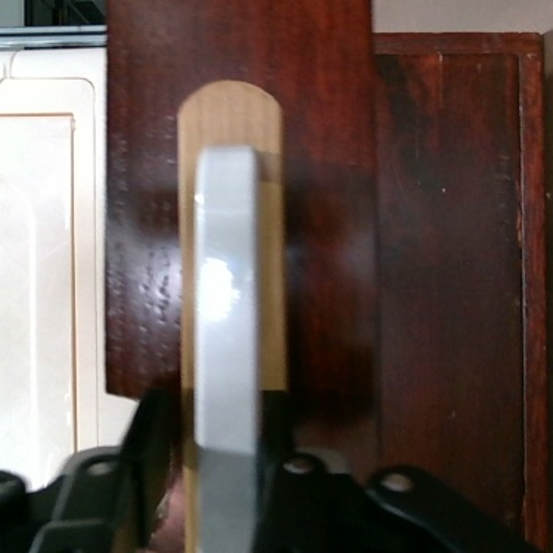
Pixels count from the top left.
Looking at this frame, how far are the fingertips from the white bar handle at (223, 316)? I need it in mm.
46 millimetres.

